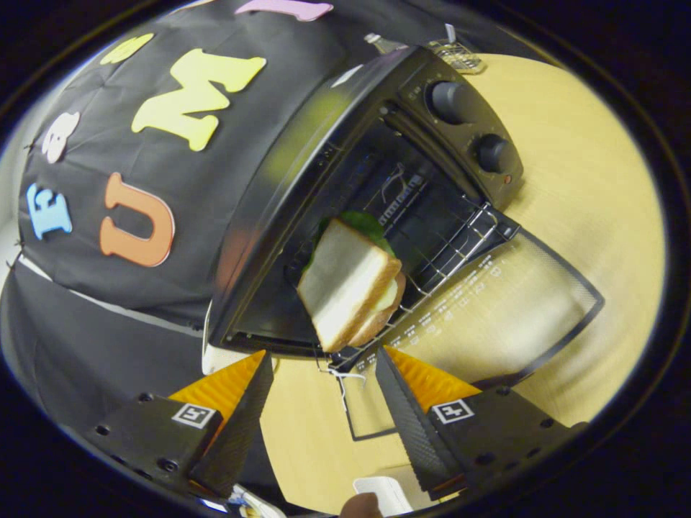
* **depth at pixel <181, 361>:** 59 centimeters
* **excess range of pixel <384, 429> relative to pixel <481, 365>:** 3 centimeters
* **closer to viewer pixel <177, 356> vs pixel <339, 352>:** pixel <339, 352>
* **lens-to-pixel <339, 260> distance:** 21 centimeters
